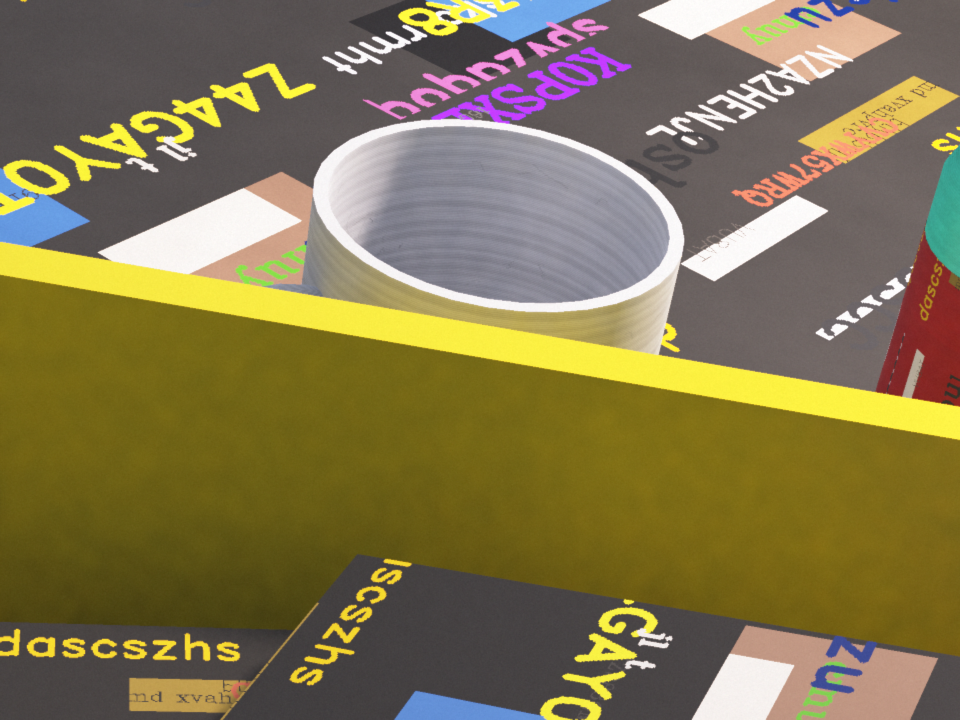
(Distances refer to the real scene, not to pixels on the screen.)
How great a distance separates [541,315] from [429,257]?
0.271ft

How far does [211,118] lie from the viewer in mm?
704

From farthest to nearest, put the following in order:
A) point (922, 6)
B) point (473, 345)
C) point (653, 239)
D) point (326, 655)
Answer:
1. point (922, 6)
2. point (653, 239)
3. point (473, 345)
4. point (326, 655)

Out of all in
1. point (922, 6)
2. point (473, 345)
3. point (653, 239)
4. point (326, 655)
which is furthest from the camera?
point (922, 6)

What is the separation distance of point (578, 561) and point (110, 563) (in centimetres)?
8.9

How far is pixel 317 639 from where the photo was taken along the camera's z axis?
36.3 centimetres

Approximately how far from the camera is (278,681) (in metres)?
0.354

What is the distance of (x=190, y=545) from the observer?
421mm

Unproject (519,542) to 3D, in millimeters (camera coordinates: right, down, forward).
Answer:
(7, 34, 414)

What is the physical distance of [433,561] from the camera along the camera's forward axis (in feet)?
1.371

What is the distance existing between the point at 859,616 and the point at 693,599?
31mm

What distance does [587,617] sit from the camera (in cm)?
35.8

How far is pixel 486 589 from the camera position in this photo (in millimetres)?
368

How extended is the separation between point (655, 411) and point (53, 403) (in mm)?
109

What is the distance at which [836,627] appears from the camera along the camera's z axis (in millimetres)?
418

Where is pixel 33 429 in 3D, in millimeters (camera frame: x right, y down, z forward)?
(-82, 13, 409)

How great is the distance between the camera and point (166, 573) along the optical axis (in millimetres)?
425

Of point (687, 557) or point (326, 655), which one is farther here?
point (687, 557)

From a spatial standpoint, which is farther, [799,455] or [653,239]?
[653,239]

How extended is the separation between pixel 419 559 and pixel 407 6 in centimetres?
41.1

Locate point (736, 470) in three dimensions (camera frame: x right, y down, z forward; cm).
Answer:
(4.6, 2.0, 40.1)

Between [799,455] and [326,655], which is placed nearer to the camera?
[326,655]

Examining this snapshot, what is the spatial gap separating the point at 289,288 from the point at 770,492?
4.45 inches
